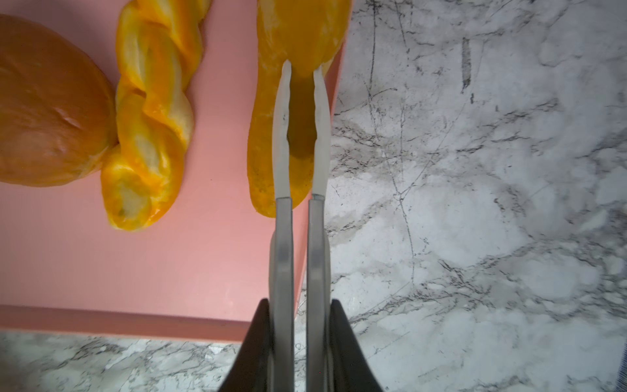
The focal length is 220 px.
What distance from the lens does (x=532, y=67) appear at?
22.1cm

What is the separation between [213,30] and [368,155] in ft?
0.527

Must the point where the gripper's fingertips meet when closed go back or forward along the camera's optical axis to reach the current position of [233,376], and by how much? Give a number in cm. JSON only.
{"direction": "back", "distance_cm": 3.5}

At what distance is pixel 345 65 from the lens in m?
0.191

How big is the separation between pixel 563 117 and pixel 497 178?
9.5 centimetres

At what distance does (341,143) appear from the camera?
7.88 inches

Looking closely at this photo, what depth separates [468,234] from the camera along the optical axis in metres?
0.235

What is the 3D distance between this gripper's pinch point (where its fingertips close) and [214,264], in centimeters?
12.9

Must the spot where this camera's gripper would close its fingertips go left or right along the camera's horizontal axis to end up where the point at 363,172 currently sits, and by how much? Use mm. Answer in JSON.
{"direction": "right", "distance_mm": 57}

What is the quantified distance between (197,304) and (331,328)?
17.0 cm

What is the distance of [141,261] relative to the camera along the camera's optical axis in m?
0.186

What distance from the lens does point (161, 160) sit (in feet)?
0.514

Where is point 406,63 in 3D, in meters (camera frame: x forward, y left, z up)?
(0.200, -0.093, 0.106)

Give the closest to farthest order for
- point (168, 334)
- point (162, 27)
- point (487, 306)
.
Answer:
point (162, 27), point (168, 334), point (487, 306)

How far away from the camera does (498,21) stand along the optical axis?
0.209 meters

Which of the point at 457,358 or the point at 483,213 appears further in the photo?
the point at 457,358

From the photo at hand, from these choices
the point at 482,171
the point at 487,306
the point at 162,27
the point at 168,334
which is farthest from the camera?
the point at 487,306

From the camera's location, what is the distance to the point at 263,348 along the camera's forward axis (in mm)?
68

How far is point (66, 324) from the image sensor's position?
0.576ft

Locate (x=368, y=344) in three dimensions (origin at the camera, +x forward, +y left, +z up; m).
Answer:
(0.233, -0.069, -0.156)

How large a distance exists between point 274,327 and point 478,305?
0.921ft

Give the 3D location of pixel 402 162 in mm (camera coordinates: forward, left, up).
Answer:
(212, -95, 24)

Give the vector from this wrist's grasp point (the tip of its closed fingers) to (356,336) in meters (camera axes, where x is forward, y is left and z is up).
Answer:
(0.135, -0.056, -0.095)

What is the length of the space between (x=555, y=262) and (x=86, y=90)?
0.473m

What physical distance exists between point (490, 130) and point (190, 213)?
0.977ft

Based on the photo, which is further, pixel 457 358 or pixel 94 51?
pixel 457 358

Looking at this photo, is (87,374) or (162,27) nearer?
(162,27)
